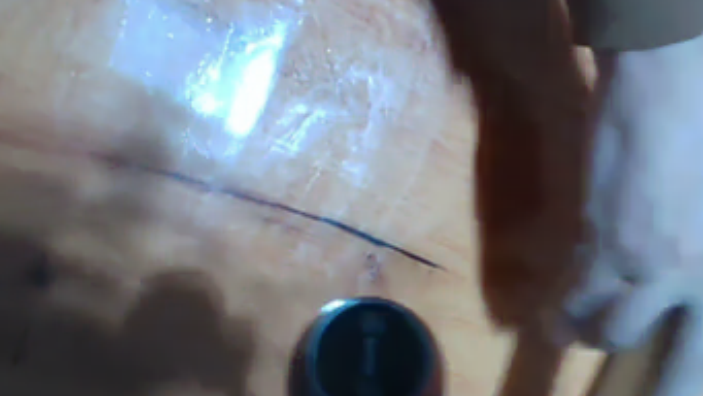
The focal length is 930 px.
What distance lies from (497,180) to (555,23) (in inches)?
3.35

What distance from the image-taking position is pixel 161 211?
43.9 centimetres

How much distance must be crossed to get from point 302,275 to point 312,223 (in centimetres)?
2.6

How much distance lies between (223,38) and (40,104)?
0.090m

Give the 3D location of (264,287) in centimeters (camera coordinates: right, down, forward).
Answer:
(-4.3, 4.4, 45.5)

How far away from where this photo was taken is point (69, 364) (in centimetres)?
43.3

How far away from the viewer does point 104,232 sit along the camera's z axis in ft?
1.420

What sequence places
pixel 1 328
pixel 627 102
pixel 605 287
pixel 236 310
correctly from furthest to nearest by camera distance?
1. pixel 236 310
2. pixel 1 328
3. pixel 605 287
4. pixel 627 102

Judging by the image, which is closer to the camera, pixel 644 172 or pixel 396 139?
pixel 644 172

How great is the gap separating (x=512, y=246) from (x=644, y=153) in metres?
0.133

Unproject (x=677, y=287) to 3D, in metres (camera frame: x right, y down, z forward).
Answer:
(0.130, 0.036, 0.378)

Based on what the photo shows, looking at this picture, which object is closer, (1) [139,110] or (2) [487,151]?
(1) [139,110]

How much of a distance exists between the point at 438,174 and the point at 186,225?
12.9cm

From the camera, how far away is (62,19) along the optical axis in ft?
1.382

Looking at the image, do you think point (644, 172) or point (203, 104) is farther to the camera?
point (203, 104)

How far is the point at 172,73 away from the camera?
43.6 cm

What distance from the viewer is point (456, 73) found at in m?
0.473

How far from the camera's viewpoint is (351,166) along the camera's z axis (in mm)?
462

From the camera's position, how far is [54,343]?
16.94 inches

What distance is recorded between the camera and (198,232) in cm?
44.5

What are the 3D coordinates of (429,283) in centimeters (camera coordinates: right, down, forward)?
(4.0, 4.4, 47.8)

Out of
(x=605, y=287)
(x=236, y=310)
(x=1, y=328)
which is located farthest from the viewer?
(x=236, y=310)

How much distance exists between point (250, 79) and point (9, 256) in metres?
0.139
